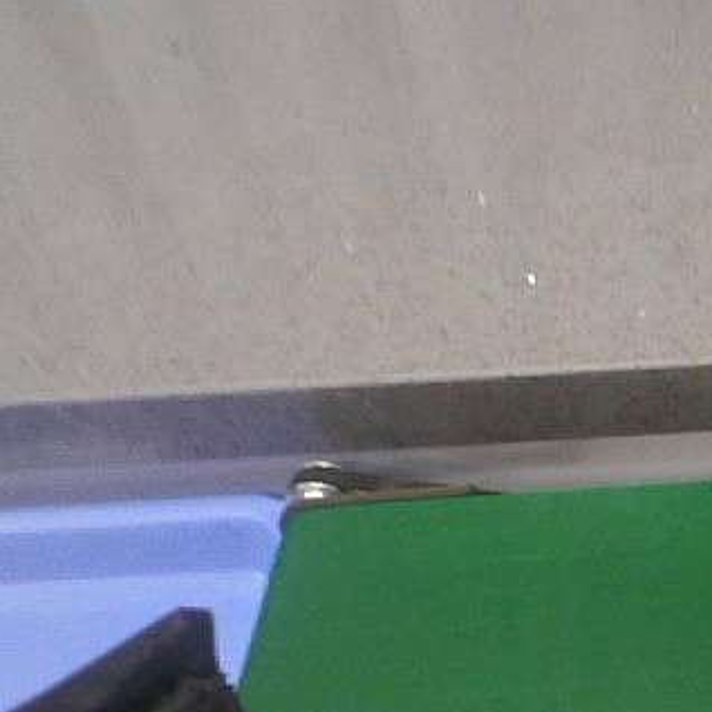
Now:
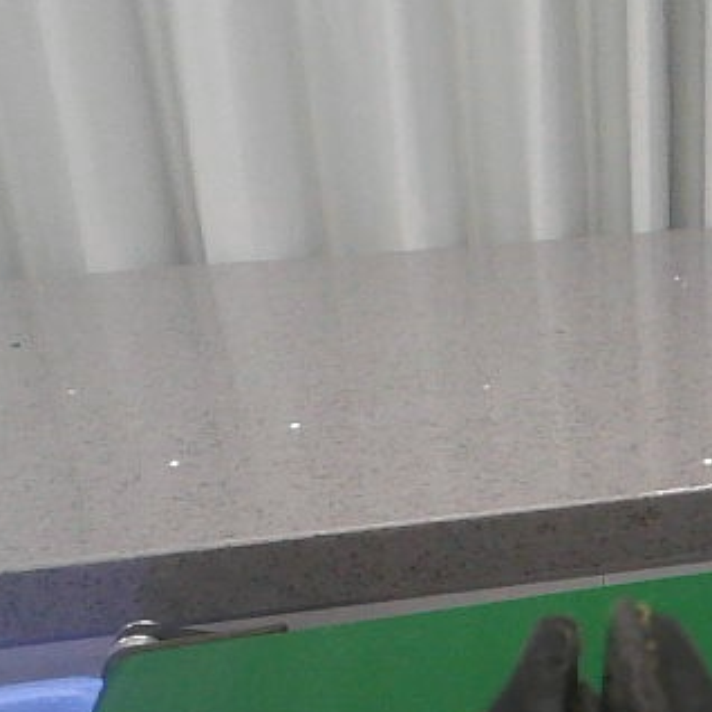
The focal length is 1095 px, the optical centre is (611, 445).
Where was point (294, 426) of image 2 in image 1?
[481, 198]
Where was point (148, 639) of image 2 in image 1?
[327, 488]
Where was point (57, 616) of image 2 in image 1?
[229, 441]
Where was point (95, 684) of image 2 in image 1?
[273, 516]
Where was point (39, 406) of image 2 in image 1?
[202, 145]
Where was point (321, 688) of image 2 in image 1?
[514, 588]
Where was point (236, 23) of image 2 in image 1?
out of view
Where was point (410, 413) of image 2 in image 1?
[615, 187]
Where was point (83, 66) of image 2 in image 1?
out of view
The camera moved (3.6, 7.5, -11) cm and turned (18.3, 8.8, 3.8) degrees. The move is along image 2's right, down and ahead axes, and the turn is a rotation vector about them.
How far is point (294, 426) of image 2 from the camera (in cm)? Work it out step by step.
Same point in image 1: (481, 198)
Lens distortion: small
With the camera's turn undone = (481, 198) rotated by (-18.3, -8.8, -3.8) degrees = (304, 565)
Disparity in y = 565 - 426 = 139 px
Pixels from centre = 565 - 445 = 120 px
Depth = (focal length * move down - pixels from centre * move ahead) / disparity = (1095 * 7.5 - 120 * (-11)) / 139 = (8212.5 - (-1320)) / 139 = 9532.5 / 139 = 68.6 cm
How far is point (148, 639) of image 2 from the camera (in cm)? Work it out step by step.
Same point in image 1: (327, 488)
Lens distortion: small
With the camera's turn undone = (327, 488) rotated by (-18.3, -8.8, -3.8) degrees = (125, 897)
Disparity in y = 897 - 639 = 258 px
Pixels from centre = 897 - 445 = 452 px
Depth = (focal length * move down - pixels from centre * move ahead) / disparity = (1095 * 7.5 - 452 * (-11)) / 258 = (8212.5 - (-4972)) / 258 = 13184.5 / 258 = 51.1 cm
